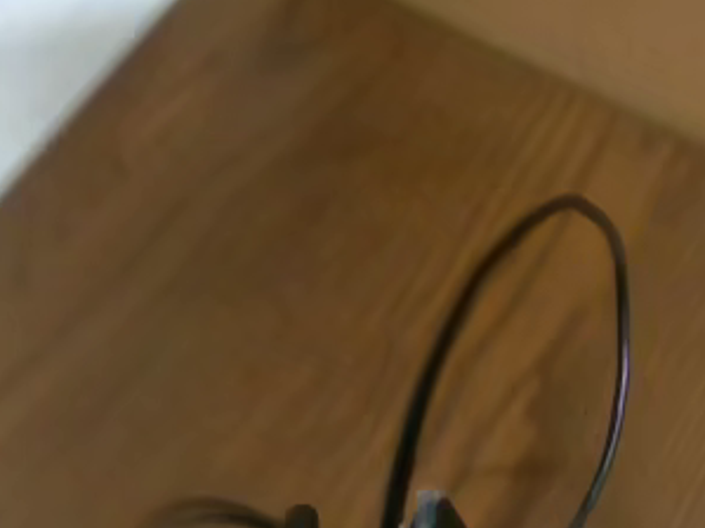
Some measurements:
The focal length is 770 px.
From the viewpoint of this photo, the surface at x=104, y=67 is 20.4 in away.
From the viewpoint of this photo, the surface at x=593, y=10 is 15.5 in away.
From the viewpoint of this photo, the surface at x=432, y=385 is 15.4 in away.
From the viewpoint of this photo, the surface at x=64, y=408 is 16.8 in away.
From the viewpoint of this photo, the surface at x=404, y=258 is 16.8 in away.
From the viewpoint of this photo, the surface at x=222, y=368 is 16.5 in away.
